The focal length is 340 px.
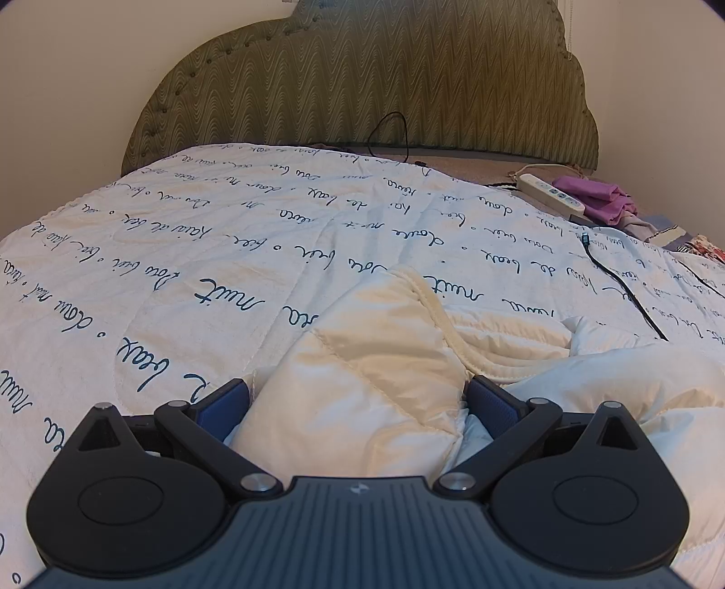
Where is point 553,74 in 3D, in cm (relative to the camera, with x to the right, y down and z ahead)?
(79.8, -92.9, 97.6)

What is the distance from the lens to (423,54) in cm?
73.7

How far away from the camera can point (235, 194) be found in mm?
341

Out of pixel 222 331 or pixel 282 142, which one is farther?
pixel 282 142

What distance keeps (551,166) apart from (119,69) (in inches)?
58.05

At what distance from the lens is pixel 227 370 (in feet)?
0.513

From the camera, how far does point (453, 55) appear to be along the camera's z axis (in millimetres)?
770

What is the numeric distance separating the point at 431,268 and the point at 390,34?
0.778 m

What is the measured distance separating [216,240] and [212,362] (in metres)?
0.134

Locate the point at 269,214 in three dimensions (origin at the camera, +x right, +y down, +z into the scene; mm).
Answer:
(-82, -82, 305)

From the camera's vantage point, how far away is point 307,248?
0.845 feet

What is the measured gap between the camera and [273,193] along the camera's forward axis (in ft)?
1.143

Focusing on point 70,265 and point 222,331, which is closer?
point 222,331

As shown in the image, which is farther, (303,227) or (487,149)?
(487,149)

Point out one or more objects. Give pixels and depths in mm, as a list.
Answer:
- olive-green padded headboard (363, 77): 711 mm

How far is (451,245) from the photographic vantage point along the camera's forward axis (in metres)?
0.284

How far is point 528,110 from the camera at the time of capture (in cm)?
102.4

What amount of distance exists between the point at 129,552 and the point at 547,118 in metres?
1.567
